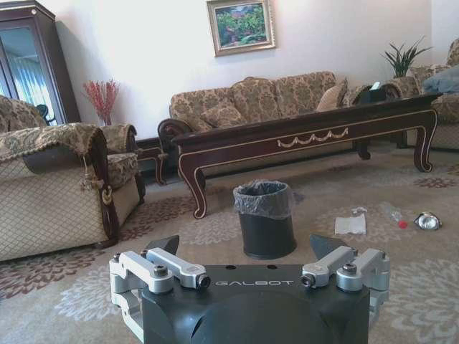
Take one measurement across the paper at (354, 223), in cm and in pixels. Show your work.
Actual size ≈ 12.8 cm
Endpoints: (335, 223), (365, 223)
Apparent size = 365 - 335 = 30 px
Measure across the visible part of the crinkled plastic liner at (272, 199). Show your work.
Actual size ≈ 23.6 cm
Endpoints: (235, 197), (293, 201)
Apparent size = sqrt((293 - 235)^2 + (201 - 197)^2) = 58 px
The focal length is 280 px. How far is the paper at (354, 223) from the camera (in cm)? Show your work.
Depth = focal length * actual size / apparent size = 280 * 12.8 / 30 = 119.5 cm
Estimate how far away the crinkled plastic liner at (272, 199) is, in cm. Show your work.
Depth = focal length * actual size / apparent size = 280 * 23.6 / 58 = 113.9 cm
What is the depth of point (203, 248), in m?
1.308
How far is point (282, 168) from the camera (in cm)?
282.7
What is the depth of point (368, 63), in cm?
375.4
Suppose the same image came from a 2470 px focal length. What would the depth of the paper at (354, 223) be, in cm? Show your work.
Depth = focal length * actual size / apparent size = 2470 * 12.8 / 30 = 1053.9 cm
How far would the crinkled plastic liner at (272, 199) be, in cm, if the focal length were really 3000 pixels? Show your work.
Depth = focal length * actual size / apparent size = 3000 * 23.6 / 58 = 1220.7 cm
